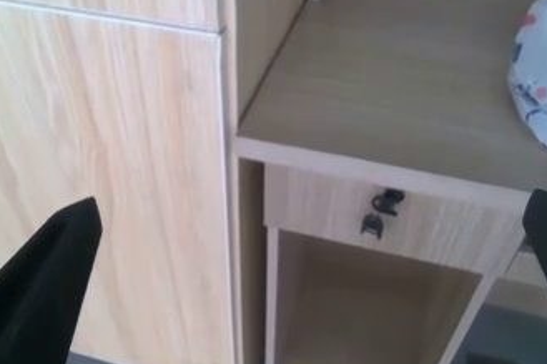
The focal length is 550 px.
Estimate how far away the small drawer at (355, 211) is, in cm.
61.0
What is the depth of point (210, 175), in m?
0.625
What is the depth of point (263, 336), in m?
0.996
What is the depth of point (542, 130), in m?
0.553
